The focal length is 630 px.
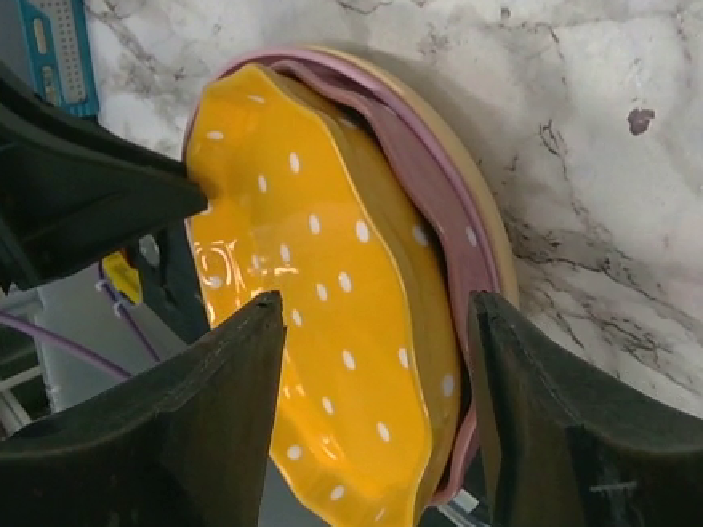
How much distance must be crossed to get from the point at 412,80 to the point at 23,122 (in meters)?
0.16

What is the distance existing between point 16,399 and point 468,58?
2.81 metres

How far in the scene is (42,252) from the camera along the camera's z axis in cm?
28.2

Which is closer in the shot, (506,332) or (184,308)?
(506,332)

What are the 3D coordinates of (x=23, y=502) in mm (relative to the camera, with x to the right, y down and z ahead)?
(-27, 19, 55)

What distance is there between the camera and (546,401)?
0.08 metres

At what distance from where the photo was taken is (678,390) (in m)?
0.22

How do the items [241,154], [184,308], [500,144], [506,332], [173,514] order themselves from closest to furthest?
1. [173,514]
2. [506,332]
3. [500,144]
4. [241,154]
5. [184,308]

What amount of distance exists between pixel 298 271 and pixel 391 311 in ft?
0.22

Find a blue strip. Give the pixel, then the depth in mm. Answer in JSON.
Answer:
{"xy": [44, 42], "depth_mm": 452}

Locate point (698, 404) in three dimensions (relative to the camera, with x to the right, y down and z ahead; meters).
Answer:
(0.121, 0.049, 0.212)

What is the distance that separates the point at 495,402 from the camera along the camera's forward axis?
123 mm

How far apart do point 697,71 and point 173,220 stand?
0.23 metres

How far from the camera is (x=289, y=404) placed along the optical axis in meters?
0.31

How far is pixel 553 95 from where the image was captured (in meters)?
0.21

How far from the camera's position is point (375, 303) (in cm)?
22.3

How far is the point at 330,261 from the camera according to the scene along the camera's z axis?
243mm

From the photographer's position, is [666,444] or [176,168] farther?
[176,168]
